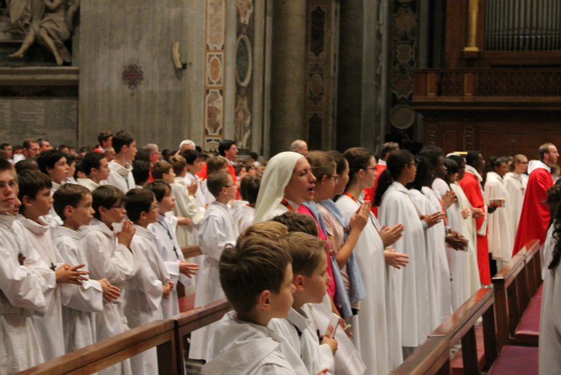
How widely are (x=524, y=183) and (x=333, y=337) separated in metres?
10.6

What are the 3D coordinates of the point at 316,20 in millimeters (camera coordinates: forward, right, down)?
(21219, 885, -4041)

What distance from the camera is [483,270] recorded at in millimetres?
10891

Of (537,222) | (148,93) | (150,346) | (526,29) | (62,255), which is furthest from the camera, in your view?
(526,29)

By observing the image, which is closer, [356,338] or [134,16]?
[356,338]

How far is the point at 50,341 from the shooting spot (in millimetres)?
4965

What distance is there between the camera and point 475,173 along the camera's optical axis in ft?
38.2

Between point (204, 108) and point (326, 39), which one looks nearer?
point (204, 108)

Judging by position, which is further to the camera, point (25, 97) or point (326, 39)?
point (326, 39)

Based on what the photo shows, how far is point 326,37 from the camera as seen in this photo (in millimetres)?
21109

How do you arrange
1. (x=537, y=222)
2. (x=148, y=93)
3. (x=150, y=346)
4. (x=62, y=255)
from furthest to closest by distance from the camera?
1. (x=148, y=93)
2. (x=537, y=222)
3. (x=62, y=255)
4. (x=150, y=346)

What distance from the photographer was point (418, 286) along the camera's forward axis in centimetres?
779

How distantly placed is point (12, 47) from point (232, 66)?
4.20 meters

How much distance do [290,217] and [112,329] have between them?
190cm

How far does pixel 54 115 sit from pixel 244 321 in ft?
45.8

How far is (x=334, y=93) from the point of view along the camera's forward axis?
21.3 m

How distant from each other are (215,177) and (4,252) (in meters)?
3.49

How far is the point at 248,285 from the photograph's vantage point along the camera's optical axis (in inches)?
119

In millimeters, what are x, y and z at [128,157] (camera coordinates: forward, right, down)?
(9227, -1605, -315)

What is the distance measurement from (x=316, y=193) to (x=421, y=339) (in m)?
3.06

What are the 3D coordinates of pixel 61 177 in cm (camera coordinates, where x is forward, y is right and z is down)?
(744, -186, -9)

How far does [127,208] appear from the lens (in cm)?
618

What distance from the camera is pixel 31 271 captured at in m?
4.60
